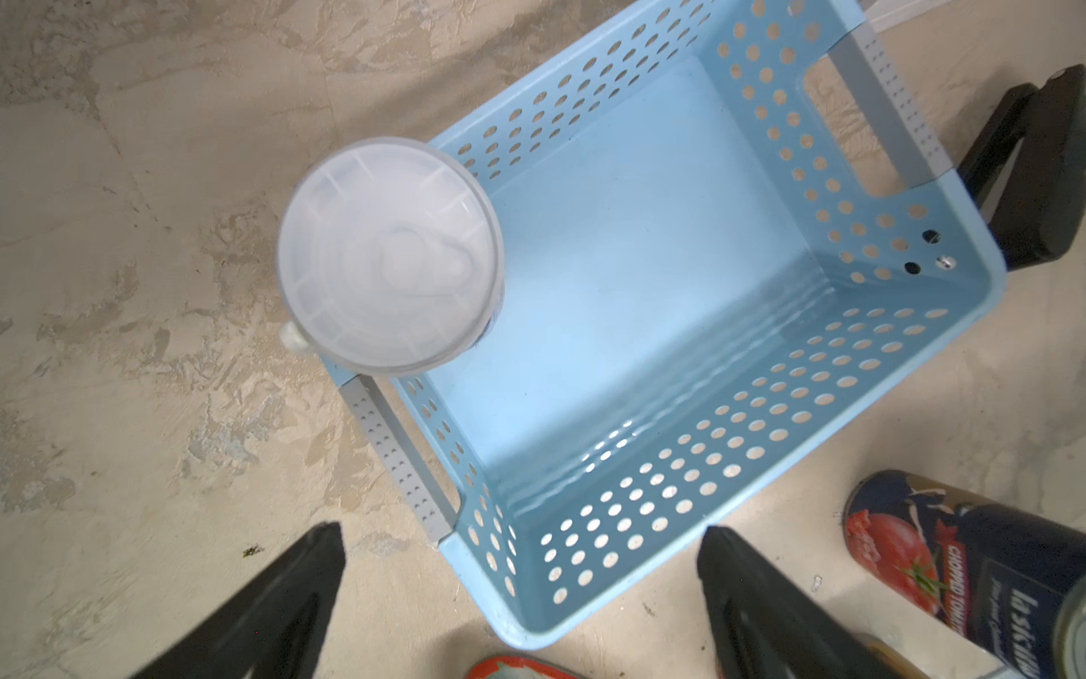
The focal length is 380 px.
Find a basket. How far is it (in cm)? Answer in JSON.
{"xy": [725, 298], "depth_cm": 26.2}
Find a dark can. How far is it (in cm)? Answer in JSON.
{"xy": [925, 533], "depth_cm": 23.2}
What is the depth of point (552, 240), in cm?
25.3
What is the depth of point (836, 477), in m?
0.271
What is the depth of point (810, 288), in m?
0.267
